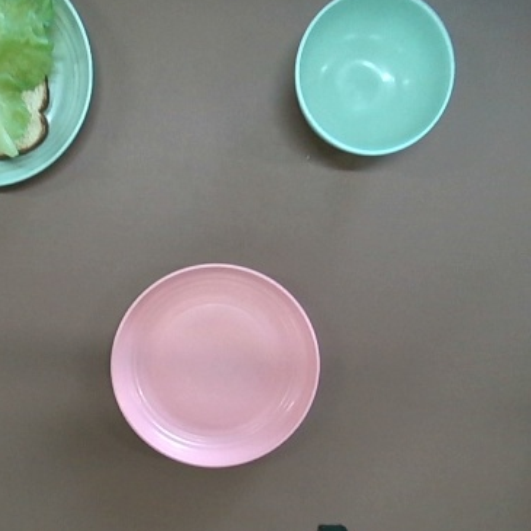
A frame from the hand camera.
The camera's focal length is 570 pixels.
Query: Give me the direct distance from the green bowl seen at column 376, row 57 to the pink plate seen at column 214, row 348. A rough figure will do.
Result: around 12 inches
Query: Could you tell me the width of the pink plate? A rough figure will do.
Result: around 8 inches
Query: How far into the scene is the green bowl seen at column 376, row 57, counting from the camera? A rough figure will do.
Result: around 20 inches
